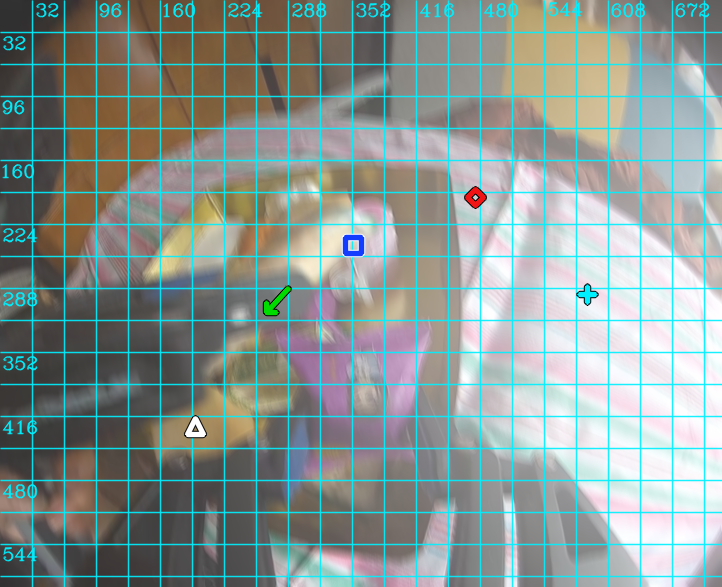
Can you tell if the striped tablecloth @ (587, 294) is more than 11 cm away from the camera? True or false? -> true
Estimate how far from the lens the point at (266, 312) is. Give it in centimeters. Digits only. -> 8.8
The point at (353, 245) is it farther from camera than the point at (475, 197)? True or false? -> false
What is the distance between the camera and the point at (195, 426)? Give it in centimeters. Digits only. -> 11.3
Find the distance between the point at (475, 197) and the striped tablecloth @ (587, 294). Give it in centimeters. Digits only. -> 15.4
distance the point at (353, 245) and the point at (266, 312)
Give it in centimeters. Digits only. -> 5.7
